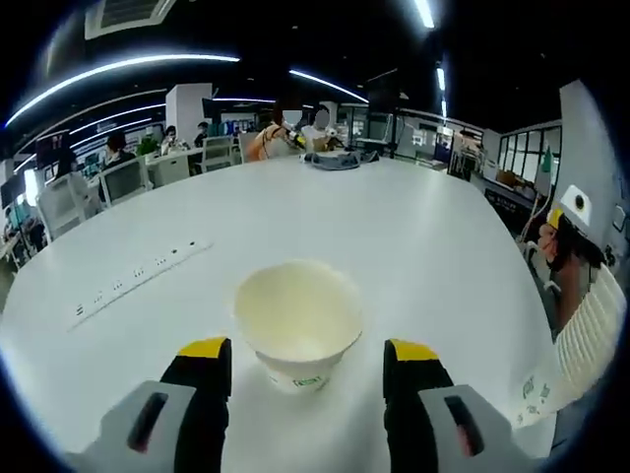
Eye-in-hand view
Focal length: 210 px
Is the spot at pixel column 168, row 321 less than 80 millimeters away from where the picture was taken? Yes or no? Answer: no
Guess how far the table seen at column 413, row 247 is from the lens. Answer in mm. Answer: 323 millimeters
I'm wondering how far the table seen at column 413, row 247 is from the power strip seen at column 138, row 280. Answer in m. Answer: 0.437 meters
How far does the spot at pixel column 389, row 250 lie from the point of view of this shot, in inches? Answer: 12.2 inches
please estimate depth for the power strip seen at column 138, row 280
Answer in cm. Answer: 21.7 centimeters
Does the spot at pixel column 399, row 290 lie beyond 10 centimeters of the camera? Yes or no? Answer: yes
